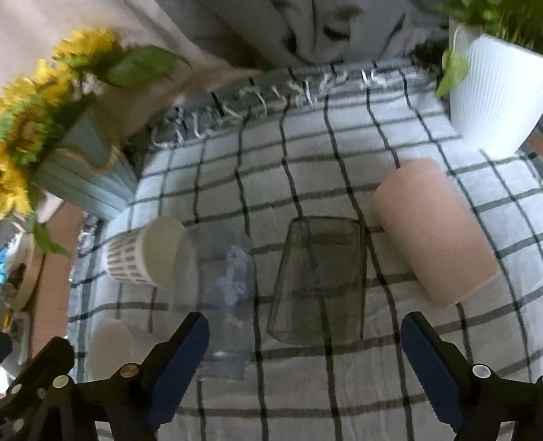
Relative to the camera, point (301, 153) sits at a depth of 32 centimetres.
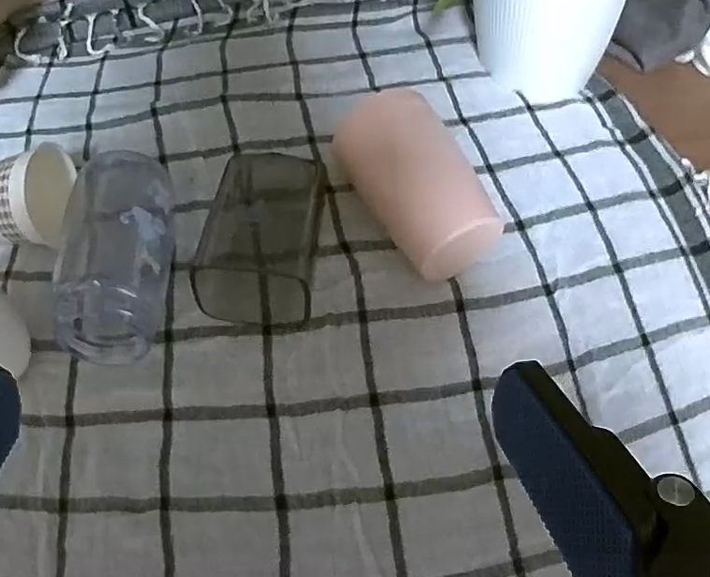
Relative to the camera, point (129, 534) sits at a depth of 27 centimetres.
